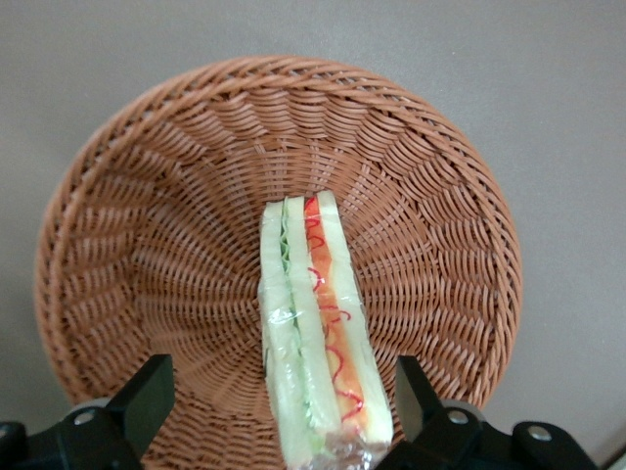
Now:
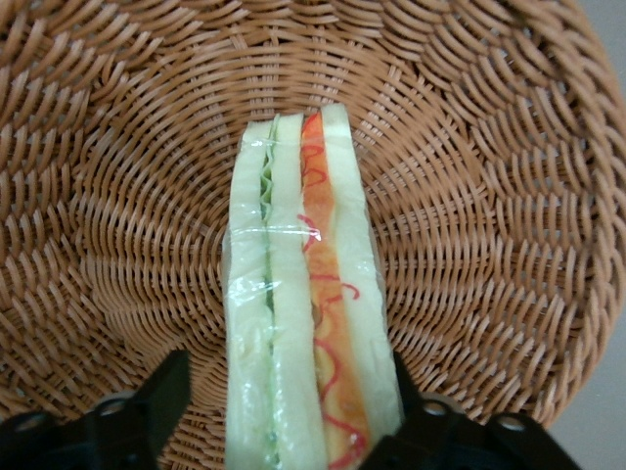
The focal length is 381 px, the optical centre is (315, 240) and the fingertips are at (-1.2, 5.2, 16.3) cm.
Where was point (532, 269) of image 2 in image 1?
[463, 300]
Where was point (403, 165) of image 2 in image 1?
[373, 229]
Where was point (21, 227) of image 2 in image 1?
[100, 275]
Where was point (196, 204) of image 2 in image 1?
[226, 257]
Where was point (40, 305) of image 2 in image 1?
[108, 333]
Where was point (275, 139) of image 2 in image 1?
[287, 216]
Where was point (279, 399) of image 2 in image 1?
[310, 380]
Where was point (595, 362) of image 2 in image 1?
[505, 364]
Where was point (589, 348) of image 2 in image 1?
[499, 353]
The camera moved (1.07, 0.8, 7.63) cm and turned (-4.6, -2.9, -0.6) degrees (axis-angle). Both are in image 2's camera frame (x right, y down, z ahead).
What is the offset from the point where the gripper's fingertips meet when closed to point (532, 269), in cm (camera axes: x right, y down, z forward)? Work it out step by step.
In image 1: (463, 300)
Lens distortion: small
Without the rotation = (463, 300) rotated by (4.6, 2.9, 0.6) degrees = (484, 272)
Disparity in x = 484 - 532 = -48 px
Pixels from centre = 484 - 315 = 169 px
Depth = (focal length * move right - pixels from centre * move ahead) / disparity = (381 * 1.07 - 169 * 7.63) / (-48) = (407.67 - 1289.47) / (-48) = -881.8 / (-48) = 18.4 cm
Right of the camera = (x - centre x) * depth / focal length = (532 - 315) * 18.4 / 381 = 10.5 cm
Down from the camera = (y - centre y) * depth / focal length = (269 - 240) * 18.4 / 381 = 1.4 cm
From the fingertips = (right, down, depth) - fingertips = (10.5, 1.4, 18.4) - (-1.2, 5.2, 16.3) = (11.7, -3.8, 2.1) cm
Between the fingers? no
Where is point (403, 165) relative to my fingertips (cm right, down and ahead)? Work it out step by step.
In image 1: (373, 229)
Lens distortion: small
Without the rotation = (373, 229) rotated by (4.6, 2.9, 0.6) degrees = (394, 199)
Disparity in y = 199 - 165 = 34 px
Pixels from centre = 199 - 240 = -41 px
Depth = (focal length * move down - pixels from centre * move ahead) / disparity = (381 * 0.8 - (-41) * 7.63) / 34 = (304.8 - (-312.83)) / 34 = 617.63 / 34 = 18.2 cm
Right of the camera = (x - centre x) * depth / focal length = (403 - 315) * 18.2 / 381 = 4.2 cm
Down from the camera = (y - centre y) * depth / focal length = (165 - 240) * 18.2 / 381 = -3.6 cm
From the fingertips = (right, down, depth) - fingertips = (4.2, -3.6, 18.2) - (-1.2, 5.2, 16.3) = (5.4, -8.8, 1.9) cm
Between the fingers? no
